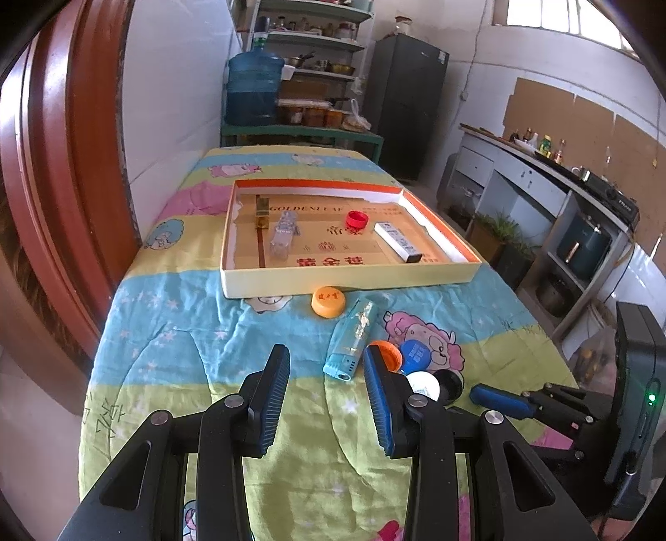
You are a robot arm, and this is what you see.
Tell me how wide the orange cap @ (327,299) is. 3.0 cm
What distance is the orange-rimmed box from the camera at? 29.5 cm
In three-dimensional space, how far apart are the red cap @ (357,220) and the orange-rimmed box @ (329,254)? 8.0 cm
